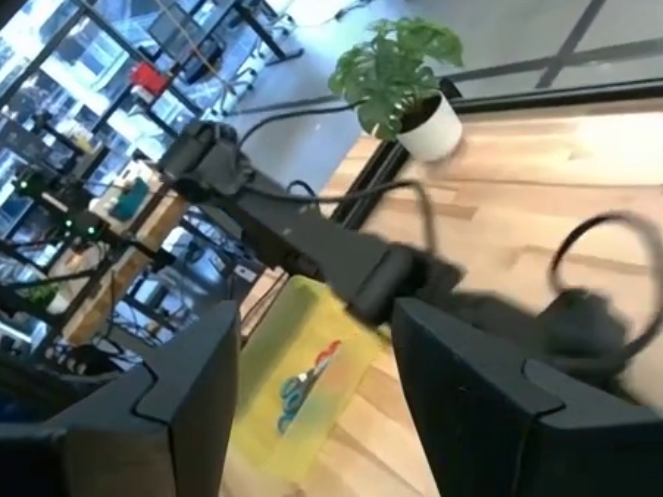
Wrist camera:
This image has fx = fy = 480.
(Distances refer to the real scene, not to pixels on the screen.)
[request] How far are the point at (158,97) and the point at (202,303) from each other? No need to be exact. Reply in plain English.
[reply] 2.3m or so.
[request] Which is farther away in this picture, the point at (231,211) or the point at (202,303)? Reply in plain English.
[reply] The point at (202,303) is further.
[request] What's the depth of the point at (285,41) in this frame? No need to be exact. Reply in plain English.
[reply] Depth: 4.8m.
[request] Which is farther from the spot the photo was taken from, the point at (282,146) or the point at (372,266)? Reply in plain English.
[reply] The point at (282,146) is more distant.
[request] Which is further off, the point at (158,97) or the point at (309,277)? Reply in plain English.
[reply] Probably the point at (158,97).
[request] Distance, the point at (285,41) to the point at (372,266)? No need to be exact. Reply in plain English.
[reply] Somewhere around 4.9m.
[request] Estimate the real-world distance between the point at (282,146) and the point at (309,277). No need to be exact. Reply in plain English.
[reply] Somewhere around 2.9m.
